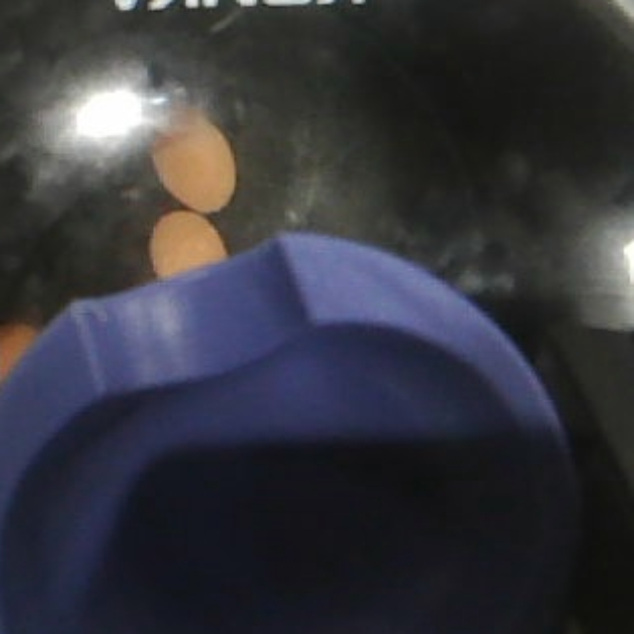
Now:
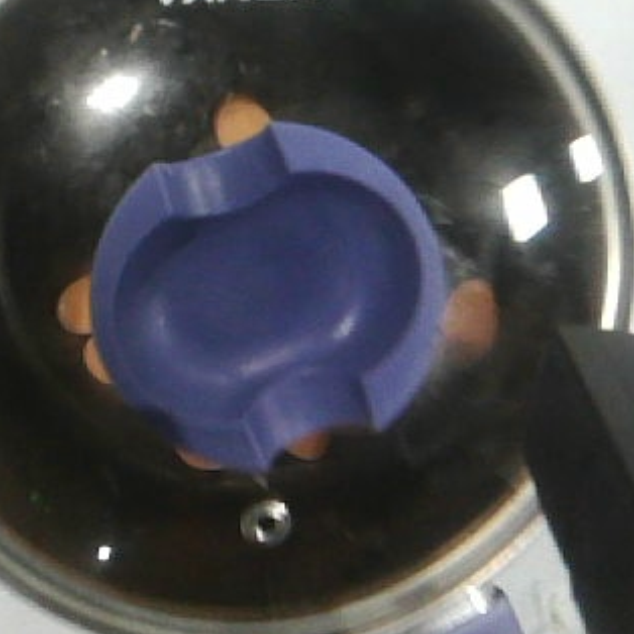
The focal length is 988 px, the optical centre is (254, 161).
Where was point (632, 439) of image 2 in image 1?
on the gripper
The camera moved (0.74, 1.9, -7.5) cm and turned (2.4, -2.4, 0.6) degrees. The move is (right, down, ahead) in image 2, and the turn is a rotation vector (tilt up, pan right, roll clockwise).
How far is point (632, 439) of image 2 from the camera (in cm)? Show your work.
In image 1: it moves with the camera, so can't triangulate
Depth ≈ 8.9 cm
